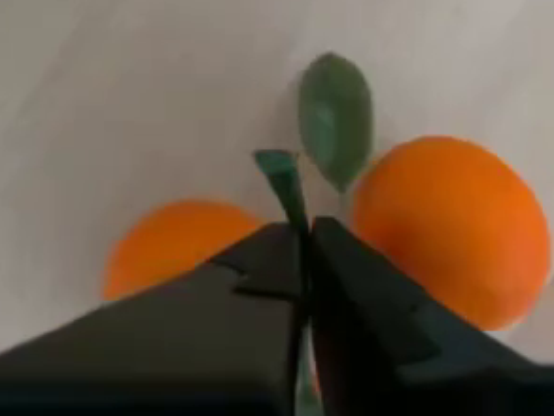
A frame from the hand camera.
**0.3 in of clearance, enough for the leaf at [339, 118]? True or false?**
False

